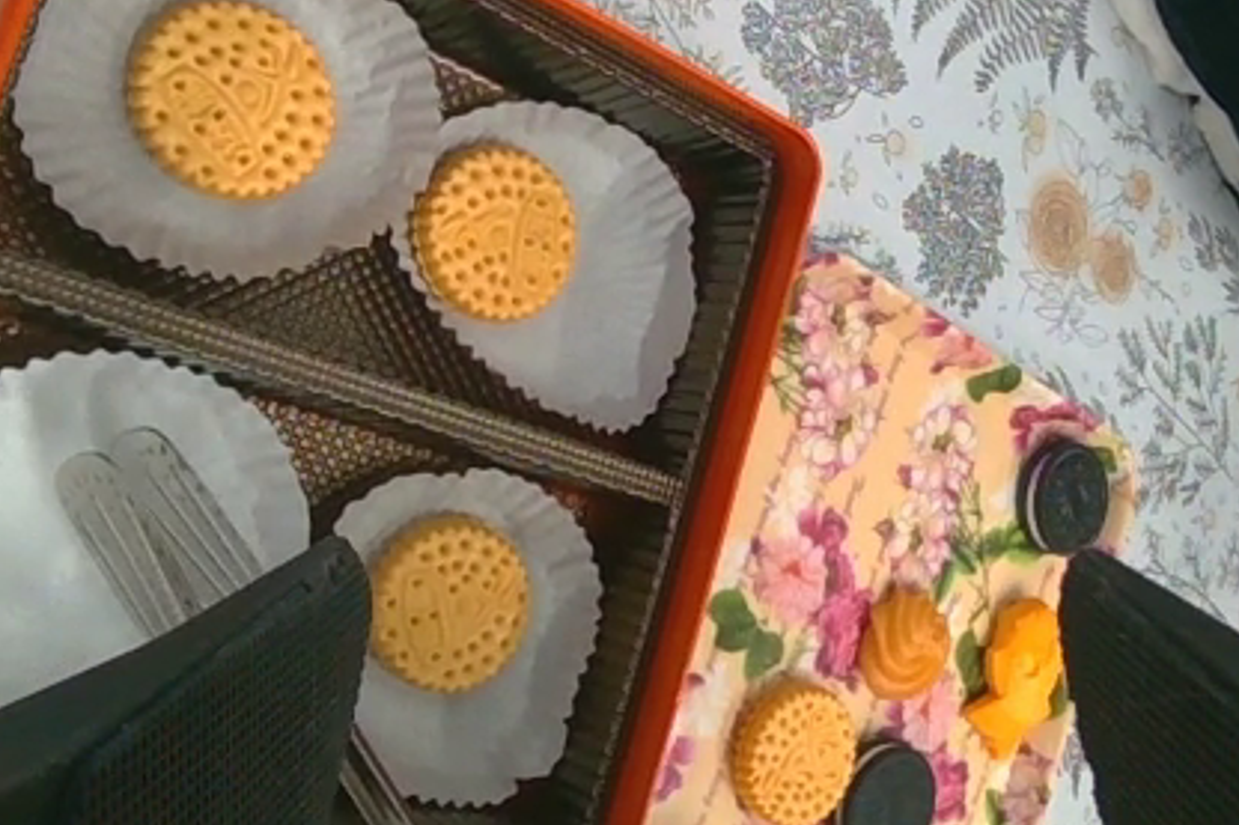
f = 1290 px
Is it wrong to say the black cookie at 892,799 isn't to the left of the round tan cookie at 489,227? No
If you edit the photo so the round tan cookie at 489,227 and the black cookie at 892,799 trade places, would the black cookie at 892,799 then be on the right or left of the round tan cookie at 489,227? Left
In OpenGL-style texture coordinates with v = 0 at the bottom of the image, which has the smaller v, the round tan cookie at 489,227 or the black cookie at 892,799? The black cookie
